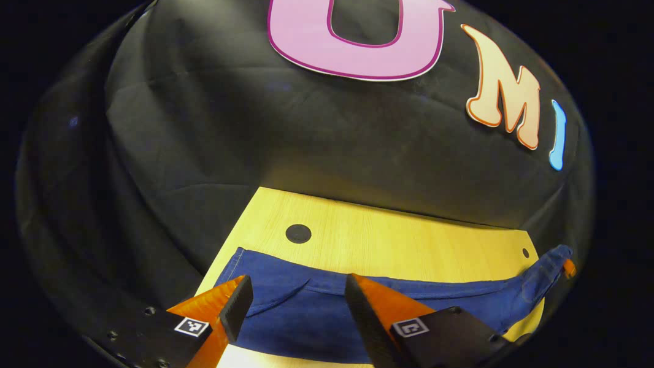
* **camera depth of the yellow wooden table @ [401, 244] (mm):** 361
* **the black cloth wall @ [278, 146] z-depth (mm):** 339
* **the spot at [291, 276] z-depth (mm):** 261
